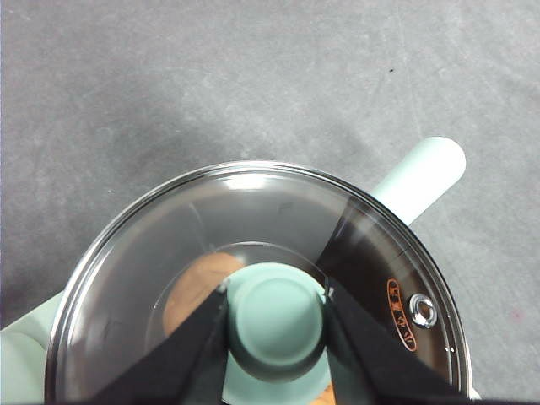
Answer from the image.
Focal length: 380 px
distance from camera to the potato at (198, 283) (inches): 6.8
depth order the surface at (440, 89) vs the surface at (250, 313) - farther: surface at (440, 89)
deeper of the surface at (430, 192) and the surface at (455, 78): surface at (455, 78)
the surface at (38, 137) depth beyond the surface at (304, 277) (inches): 8.4
